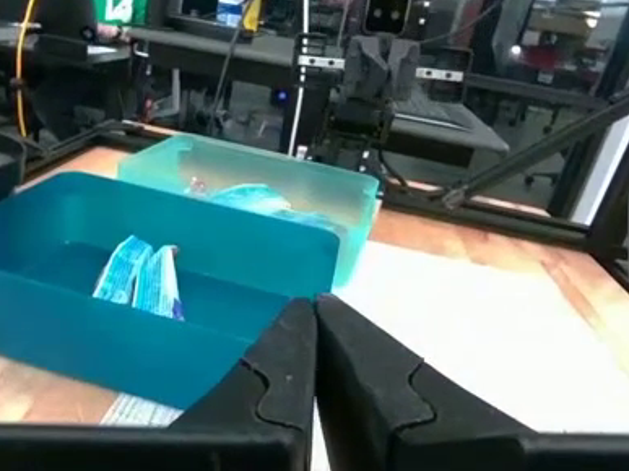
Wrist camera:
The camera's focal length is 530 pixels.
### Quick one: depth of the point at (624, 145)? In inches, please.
31.0 in

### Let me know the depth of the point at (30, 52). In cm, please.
183.5 cm

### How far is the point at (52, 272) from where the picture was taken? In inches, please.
16.4 in

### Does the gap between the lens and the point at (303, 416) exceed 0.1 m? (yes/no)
no

